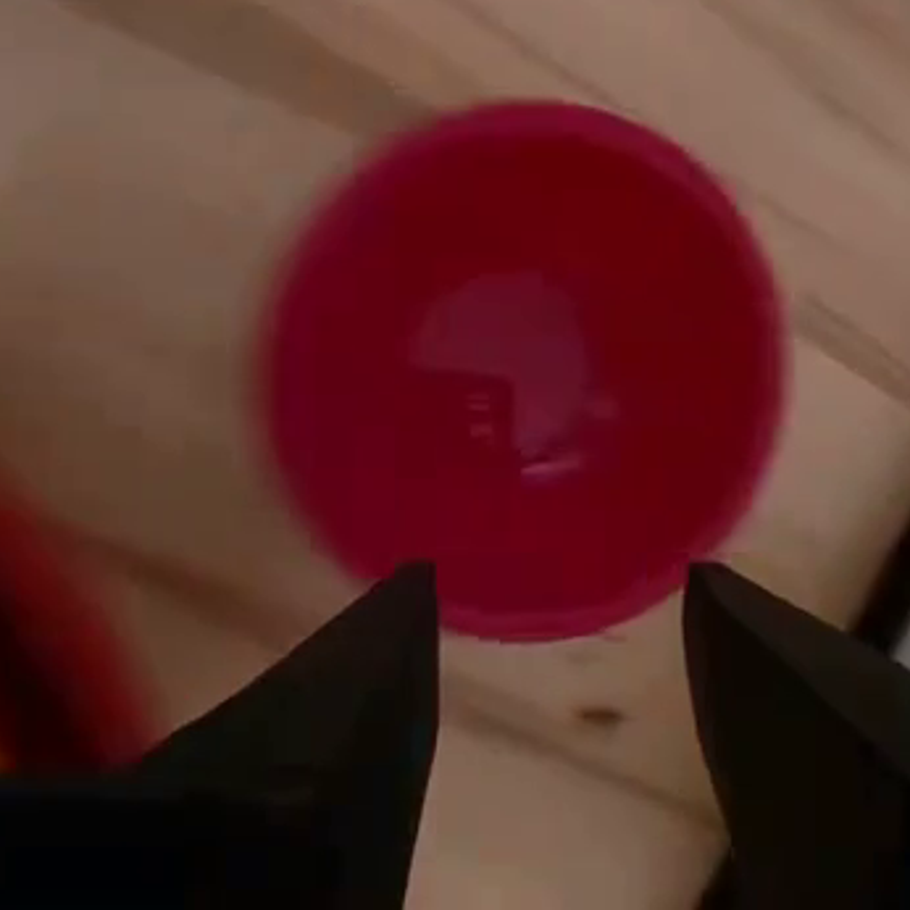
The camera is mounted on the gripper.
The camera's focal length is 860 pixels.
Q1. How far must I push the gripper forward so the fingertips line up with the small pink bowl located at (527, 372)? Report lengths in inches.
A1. 4.1 inches forward.

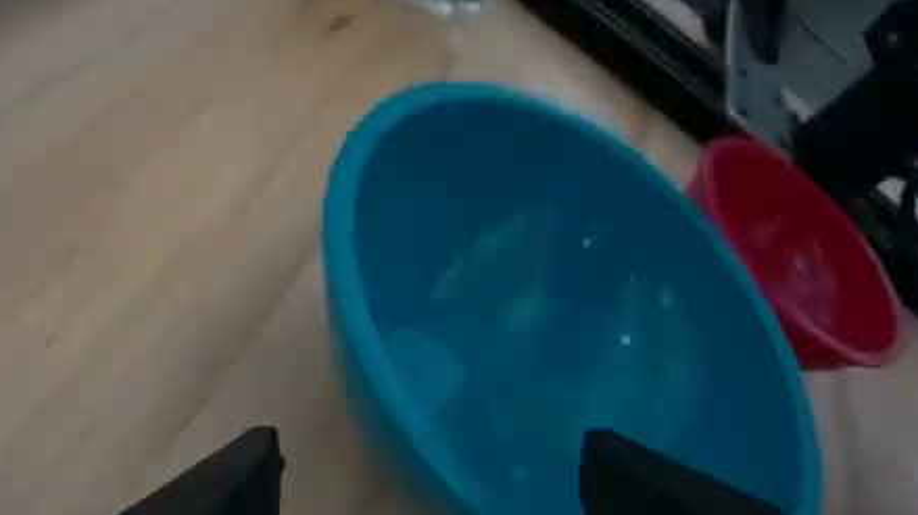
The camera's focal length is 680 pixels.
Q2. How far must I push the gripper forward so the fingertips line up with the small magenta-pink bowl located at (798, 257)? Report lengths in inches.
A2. 8.4 inches forward.

